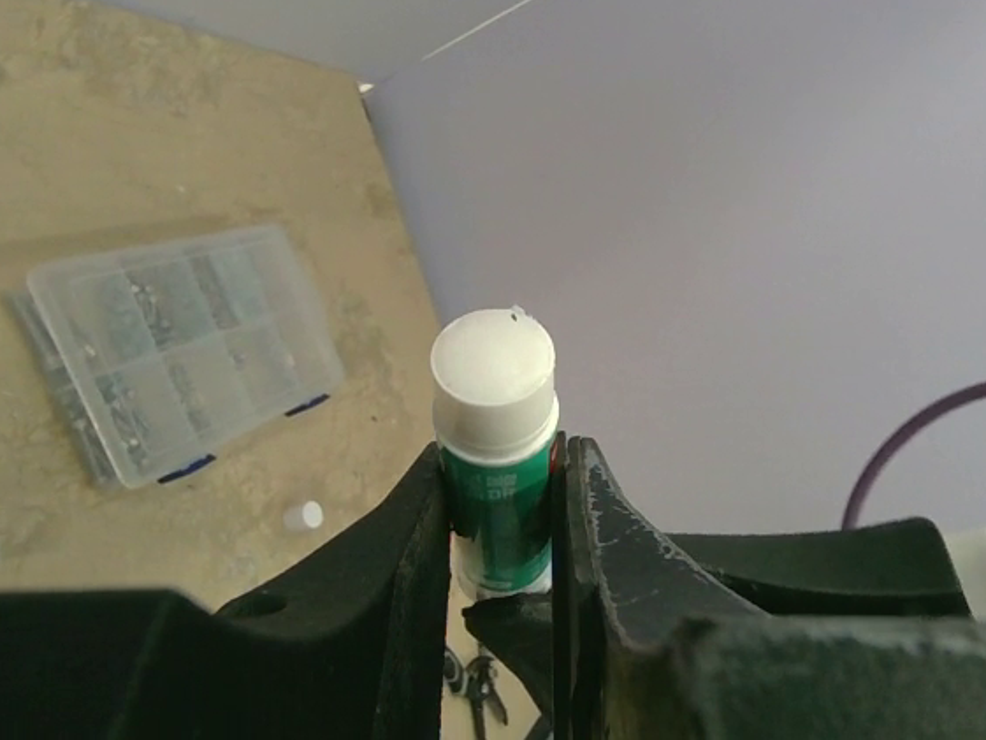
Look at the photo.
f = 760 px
How much jaw opening does the glue stick at pixel column 493, row 348 require? Answer: 0.016 meters
